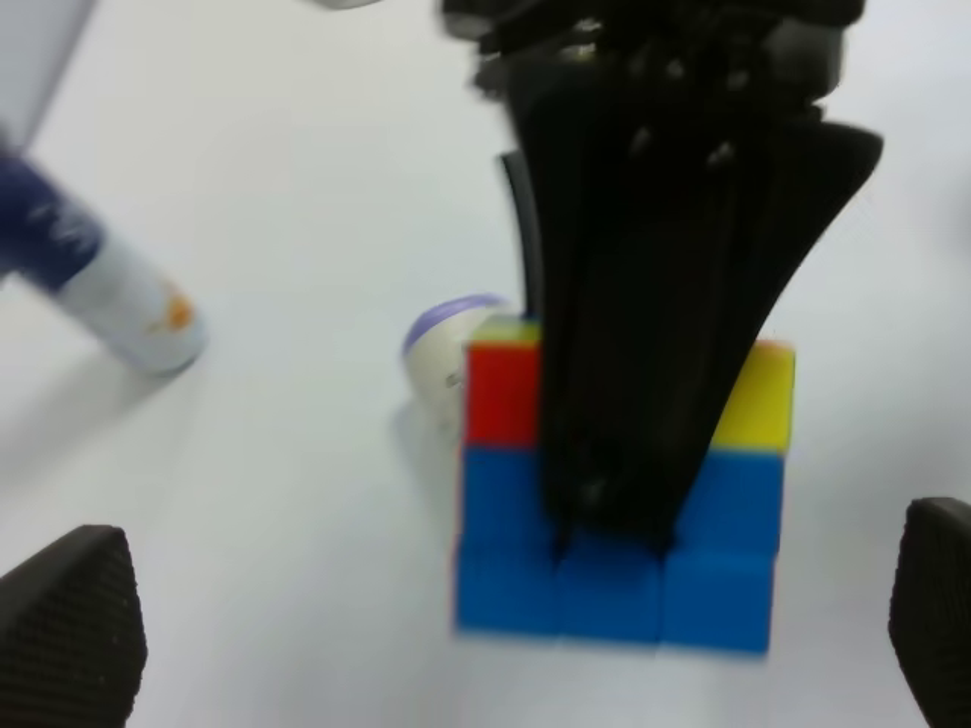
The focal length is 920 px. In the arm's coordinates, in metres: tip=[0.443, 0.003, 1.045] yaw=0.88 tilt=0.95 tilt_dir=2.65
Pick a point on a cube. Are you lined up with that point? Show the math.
Cube: pixel (716, 602)
Spot straight below the gripper: (594, 661)
Gap right in the picture ≈ 0.022 m
Gap up in the picture ≈ 0.008 m
Picture right, in the arm's axes = (cos(yaw), sin(yaw)) = (cos(0.88), sin(0.88)) = (0.637, 0.771)
Picture up, in the arm's axes = (-sin(yaw), cos(yaw)) = (-0.771, 0.637)
Move = gap right × picture right + gap up × picture up = 0.022 × (0.637, 0.771) + 0.008 × (-0.771, 0.637) = (0.008, 0.022) m
New position = tip + move = (0.443, 0.003) + (0.008, 0.022) = (0.451, 0.025) m
Length of the move = √(0.008² + 0.022²) = 0.023 m
Lined up (within 0.02 m)? 0.023 ≥ 0.02, so no
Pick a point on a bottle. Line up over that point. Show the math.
Bottle: pixel (55, 243)
Spot straight below the gripper: (594, 661)
Gap right in the picture ≈ -0.214 m
Gap up in the picture ≈ 0.195 m
Picture right, in the arm's axes = (cos(yaw), sin(yaw)) = (cos(0.88), sin(0.88)) = (0.637, 0.771)
Picture up, in the arm's axes = (-sin(yaw), cos(yaw)) = (-0.771, 0.637)
Move = gap right × picture right + gap up × picture up = -0.214 × (0.637, 0.771) + 0.195 × (-0.771, 0.637) = (-0.287, -0.041) m
New position = tip + move = (0.443, 0.003) + (-0.287, -0.041) = (0.156, -0.038) m
Length of the move = √((-0.287)² + (-0.041)²) = 0.290 m
Lined up to begin with (within 0.02 m)? 0.290 ≥ 0.02, so no
